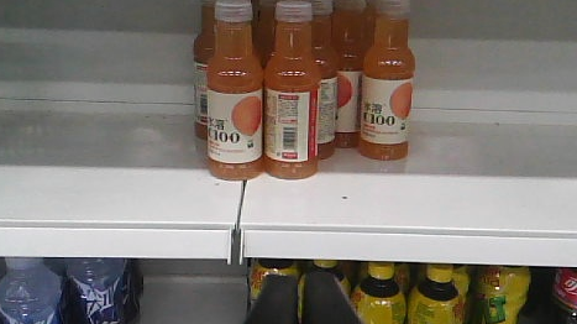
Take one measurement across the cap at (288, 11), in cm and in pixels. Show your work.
Real size ≈ 3.8 cm
Edge pixels: (276, 11), (311, 11)
Size in the image = 311 − 276 = 35 px
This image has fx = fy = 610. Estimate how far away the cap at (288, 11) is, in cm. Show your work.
Distance = focal length × real size / size in the image = 610 × 3.8 / 35 = 66.2 cm
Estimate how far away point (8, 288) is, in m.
0.70
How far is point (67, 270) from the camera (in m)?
0.76
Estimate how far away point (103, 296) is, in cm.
79.7
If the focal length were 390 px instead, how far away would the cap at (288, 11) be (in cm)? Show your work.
Distance = focal length × real size / size in the image = 390 × 3.8 / 35 = 42.3 cm
